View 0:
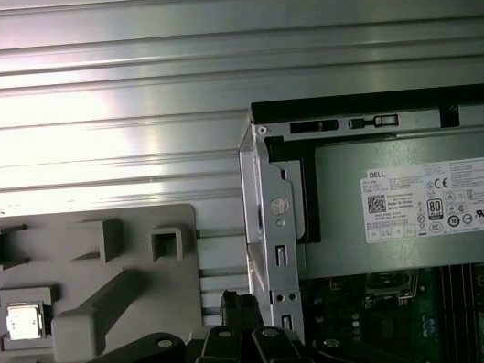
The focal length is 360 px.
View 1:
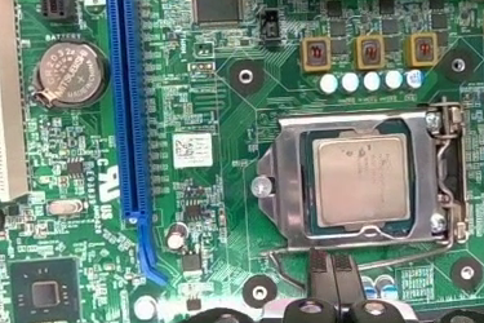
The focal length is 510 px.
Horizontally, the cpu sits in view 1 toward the right.
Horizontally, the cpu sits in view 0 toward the left.
